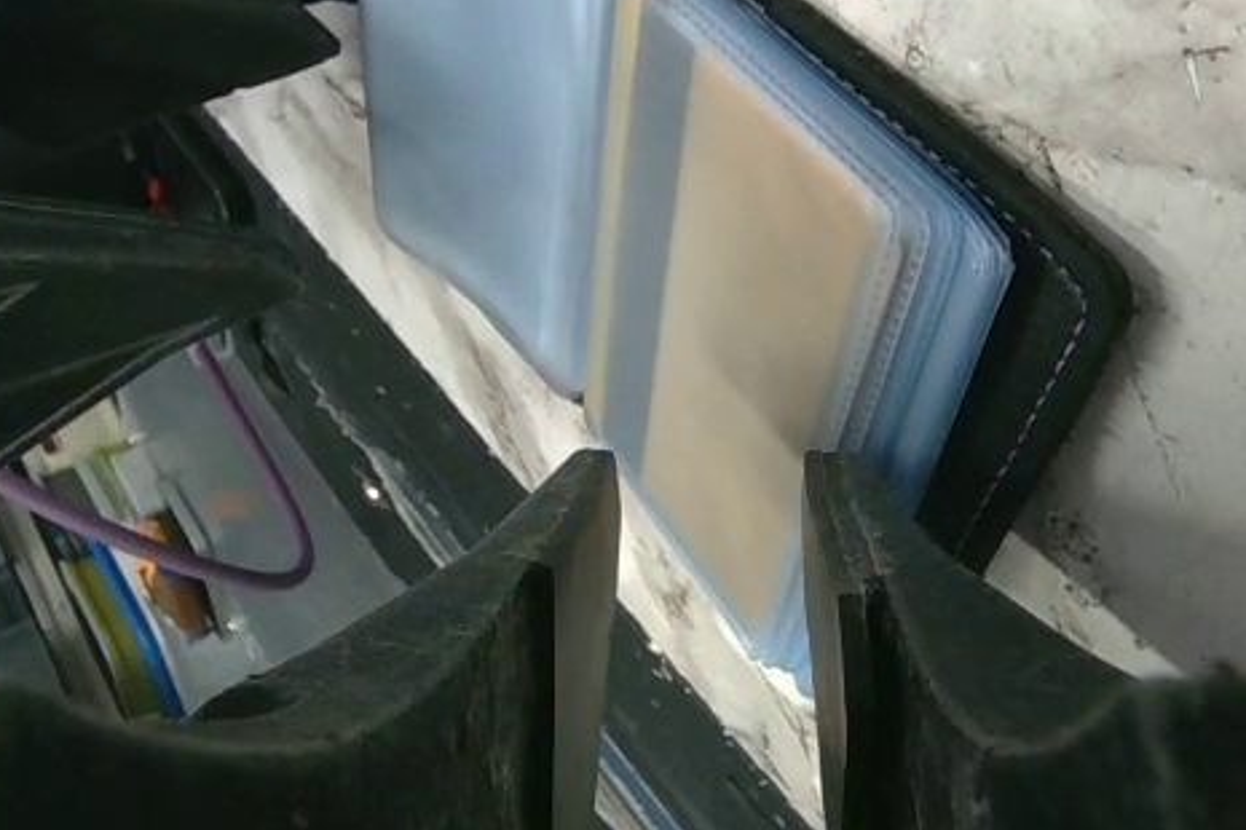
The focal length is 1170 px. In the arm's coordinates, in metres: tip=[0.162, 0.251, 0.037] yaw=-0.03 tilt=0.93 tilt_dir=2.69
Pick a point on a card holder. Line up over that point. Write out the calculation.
Card holder: at (1054, 325)
Where the gripper would land: (790, 430)
Error right in the image: about 0.035 m
Error up in the image: about 0.031 m
Image right, in the arm's axes = (cos(yaw), sin(yaw)) = (cos(-0.03), sin(-0.03)) = (1.000, -0.030)
Image up, in the arm's axes = (-sin(yaw), cos(yaw)) = (0.030, 1.000)
Move = error right * image right + error up * image up = 0.035 * (1.000, -0.030) + 0.031 * (0.030, 1.000) = (0.036, 0.030) m
Target = tip + move = (0.162, 0.251) + (0.036, 0.030) = (0.198, 0.281) m
Length of the move = sqrt(0.036^2 + 0.030^2) = 0.047 m
Lined up already (within 0.02 m)? 0.047 >= 0.02, so no
